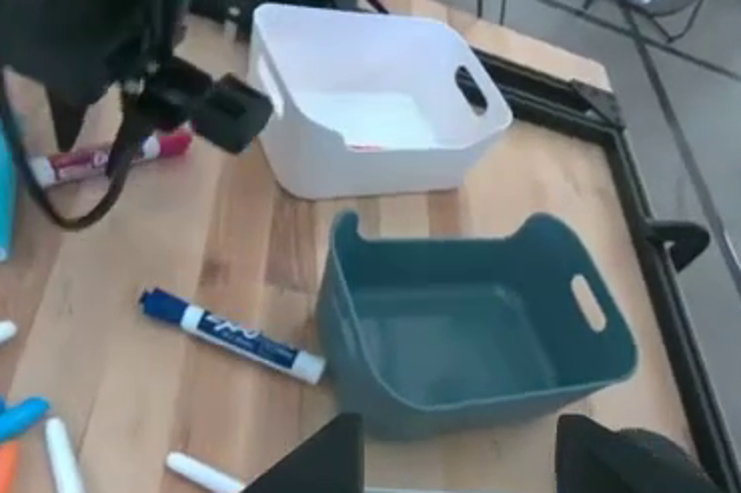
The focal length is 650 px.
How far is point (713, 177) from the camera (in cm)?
261.2
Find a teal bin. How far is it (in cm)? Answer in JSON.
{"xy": [465, 347], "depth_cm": 48.7}
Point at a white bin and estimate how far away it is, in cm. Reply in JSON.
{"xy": [377, 131], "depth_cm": 59.0}
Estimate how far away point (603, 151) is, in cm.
72.1
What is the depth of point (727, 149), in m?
2.797
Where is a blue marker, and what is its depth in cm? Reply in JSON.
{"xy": [163, 303], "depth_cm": 39.8}
